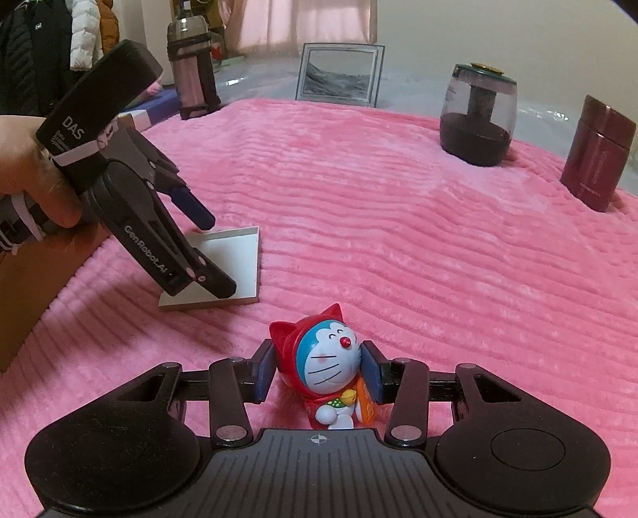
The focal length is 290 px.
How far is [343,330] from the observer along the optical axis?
13.0 centimetres

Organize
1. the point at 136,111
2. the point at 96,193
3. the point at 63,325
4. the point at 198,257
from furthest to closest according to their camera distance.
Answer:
the point at 136,111 → the point at 63,325 → the point at 198,257 → the point at 96,193

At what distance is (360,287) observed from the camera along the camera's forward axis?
234 mm

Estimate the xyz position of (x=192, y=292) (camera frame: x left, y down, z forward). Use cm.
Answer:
(10.8, 1.5, 24.1)

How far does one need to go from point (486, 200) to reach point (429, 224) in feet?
0.350

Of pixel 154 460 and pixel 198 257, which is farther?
pixel 198 257

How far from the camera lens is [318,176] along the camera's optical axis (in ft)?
1.181

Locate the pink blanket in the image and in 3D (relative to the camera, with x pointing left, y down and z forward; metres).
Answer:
[399, 239], at (-0.076, -0.033, 0.269)

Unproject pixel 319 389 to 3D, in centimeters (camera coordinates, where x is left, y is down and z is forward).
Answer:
(-0.1, 4.9, 12.1)

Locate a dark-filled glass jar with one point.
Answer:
(477, 119)

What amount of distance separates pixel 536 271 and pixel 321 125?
419 millimetres

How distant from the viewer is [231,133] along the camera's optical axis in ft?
1.621

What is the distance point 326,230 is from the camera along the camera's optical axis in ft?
0.937

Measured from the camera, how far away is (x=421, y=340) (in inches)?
8.02

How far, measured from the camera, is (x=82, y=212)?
0.146 m

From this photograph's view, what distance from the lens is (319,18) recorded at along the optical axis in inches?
57.75

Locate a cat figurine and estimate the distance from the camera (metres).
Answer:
[329, 374], 0.120 metres

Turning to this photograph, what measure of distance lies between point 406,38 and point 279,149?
96.6 cm

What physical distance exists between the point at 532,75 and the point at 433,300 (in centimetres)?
119.6

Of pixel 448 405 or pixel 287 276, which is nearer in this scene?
pixel 448 405
